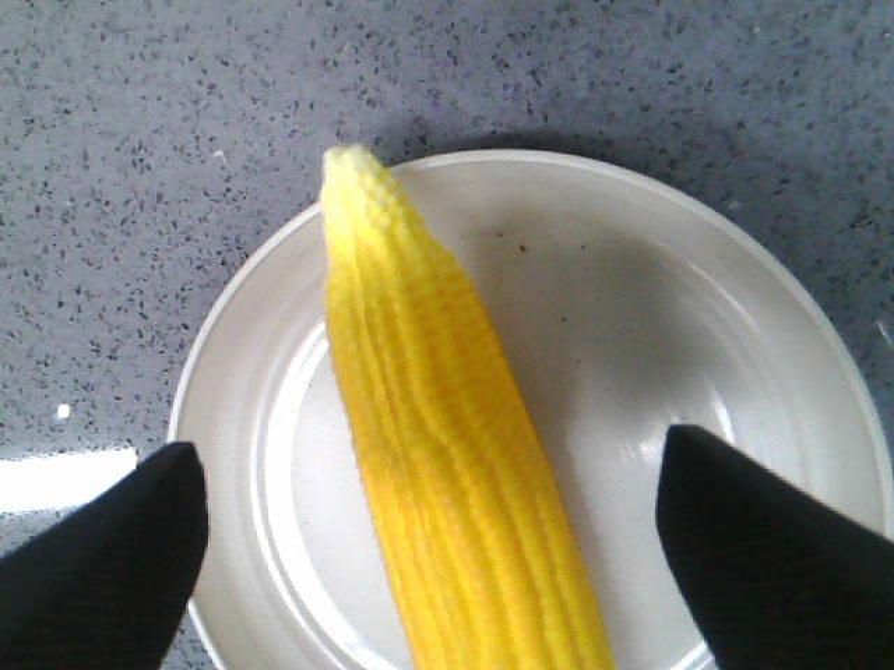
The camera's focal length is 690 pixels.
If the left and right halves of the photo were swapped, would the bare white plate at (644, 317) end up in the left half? Yes.
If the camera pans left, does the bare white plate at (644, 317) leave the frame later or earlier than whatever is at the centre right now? Earlier.
